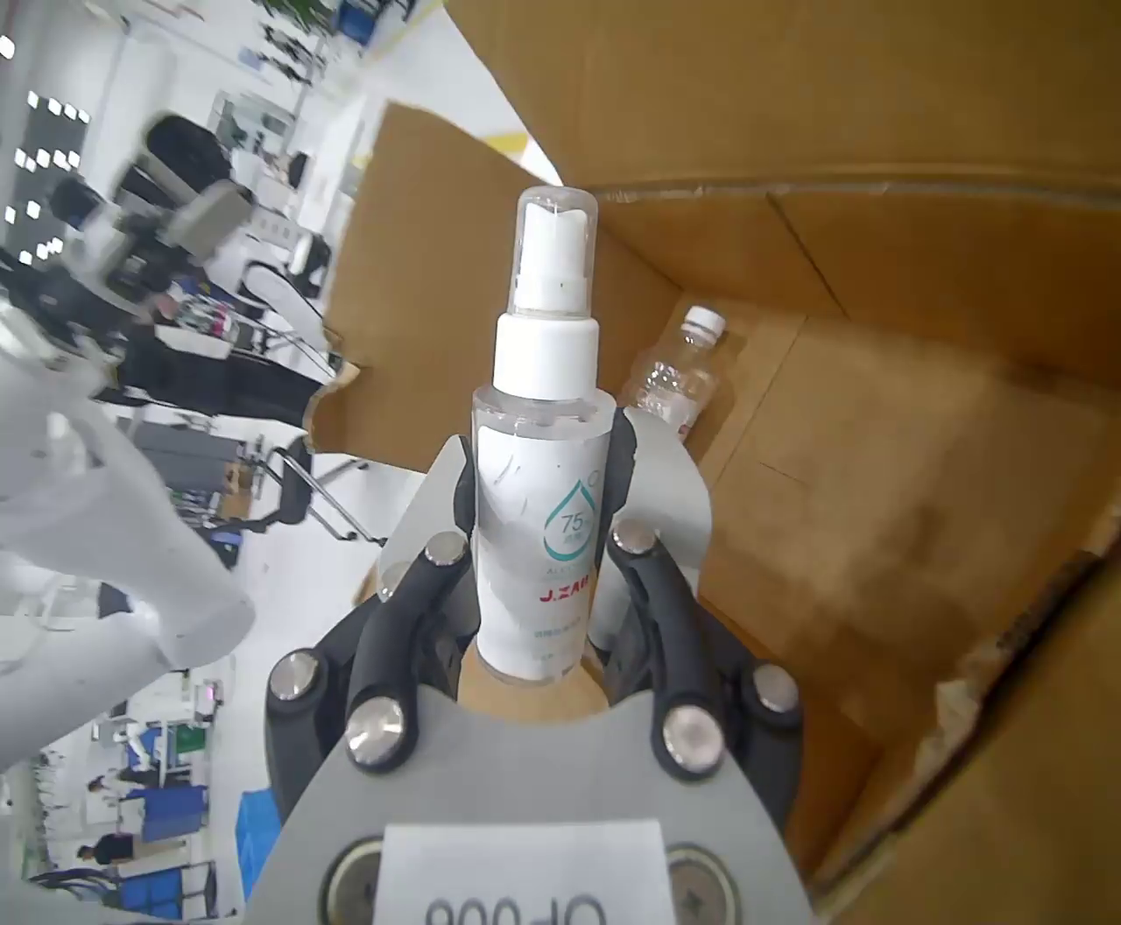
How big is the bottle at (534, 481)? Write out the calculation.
True size ≈ 14.0 cm
Opposite edges: (509, 680), (571, 189)
Size in pixels = √((571 - 509)² + (680 - 189)²) = 495 px
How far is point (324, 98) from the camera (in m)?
4.999
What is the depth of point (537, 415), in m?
0.106
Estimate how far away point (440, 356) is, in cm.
29.0
